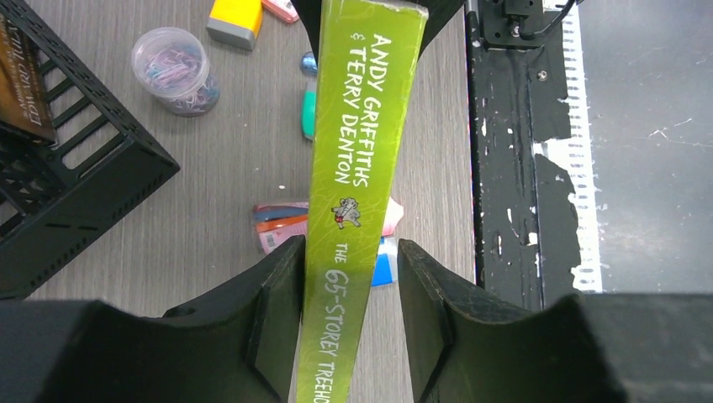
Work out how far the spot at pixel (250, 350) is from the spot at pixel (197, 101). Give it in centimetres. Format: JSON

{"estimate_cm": 30.6}

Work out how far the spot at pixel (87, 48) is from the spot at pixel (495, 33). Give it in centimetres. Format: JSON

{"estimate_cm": 41.2}

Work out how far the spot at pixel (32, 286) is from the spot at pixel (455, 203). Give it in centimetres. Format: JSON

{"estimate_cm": 38.8}

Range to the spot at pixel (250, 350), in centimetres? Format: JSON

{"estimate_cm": 7.2}

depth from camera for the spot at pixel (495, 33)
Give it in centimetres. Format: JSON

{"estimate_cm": 38.7}

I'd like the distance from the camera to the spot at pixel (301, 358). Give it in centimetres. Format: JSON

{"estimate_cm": 13.8}

